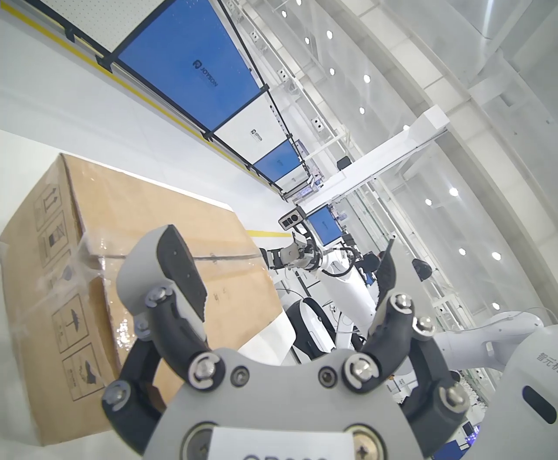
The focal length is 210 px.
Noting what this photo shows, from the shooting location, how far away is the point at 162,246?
0.09 m

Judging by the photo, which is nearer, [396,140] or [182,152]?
[182,152]

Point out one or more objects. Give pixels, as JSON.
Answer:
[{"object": "box", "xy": [152, 224]}]

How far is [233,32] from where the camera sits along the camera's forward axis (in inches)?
78.17

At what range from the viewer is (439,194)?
7.63 m

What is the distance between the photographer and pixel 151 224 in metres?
0.23

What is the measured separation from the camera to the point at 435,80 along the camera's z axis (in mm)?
6234

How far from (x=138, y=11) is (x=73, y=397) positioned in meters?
2.52

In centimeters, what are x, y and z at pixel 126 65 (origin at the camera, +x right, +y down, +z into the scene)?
(-147.2, -151.8, 179.5)

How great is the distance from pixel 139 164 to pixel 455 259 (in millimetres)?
9834

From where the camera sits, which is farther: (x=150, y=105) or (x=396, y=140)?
(x=396, y=140)

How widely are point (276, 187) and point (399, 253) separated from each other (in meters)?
6.09

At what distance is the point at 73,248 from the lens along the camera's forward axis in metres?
0.16

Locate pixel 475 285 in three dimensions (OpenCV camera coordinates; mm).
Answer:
(6971, 2048, 7226)

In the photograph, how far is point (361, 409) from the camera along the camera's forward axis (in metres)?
0.05

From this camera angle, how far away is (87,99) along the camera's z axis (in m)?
1.30

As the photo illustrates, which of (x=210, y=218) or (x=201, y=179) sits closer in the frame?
(x=210, y=218)

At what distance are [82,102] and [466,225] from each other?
9847 mm
